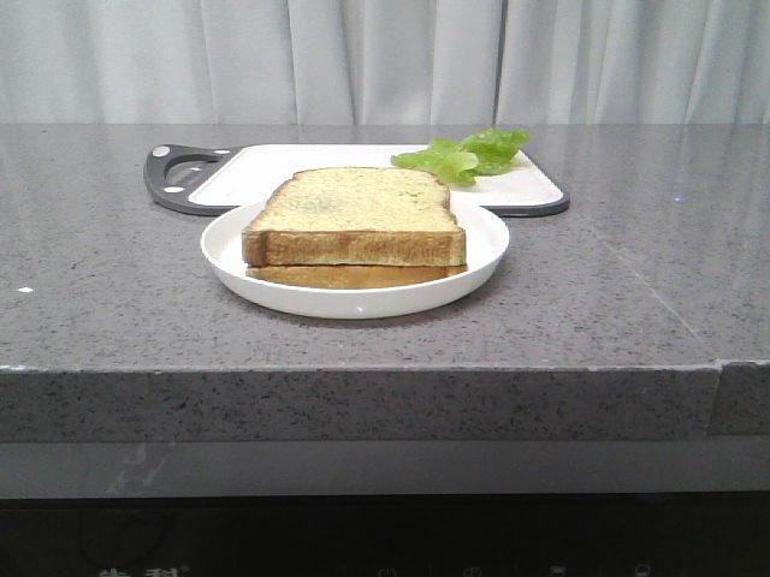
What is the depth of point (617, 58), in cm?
80.4
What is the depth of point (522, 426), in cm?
27.0
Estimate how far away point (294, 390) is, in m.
0.262
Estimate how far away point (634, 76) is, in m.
0.845
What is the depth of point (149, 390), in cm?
26.2
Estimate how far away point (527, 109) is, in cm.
84.0
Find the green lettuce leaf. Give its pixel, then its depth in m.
(489, 150), 0.547 m
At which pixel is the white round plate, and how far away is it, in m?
(221, 232), 0.377 m
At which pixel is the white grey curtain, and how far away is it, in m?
(64, 63), 0.819 m
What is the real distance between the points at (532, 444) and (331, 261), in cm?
13.8
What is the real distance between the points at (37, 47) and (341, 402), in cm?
81.0
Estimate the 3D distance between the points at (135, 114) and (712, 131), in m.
0.829
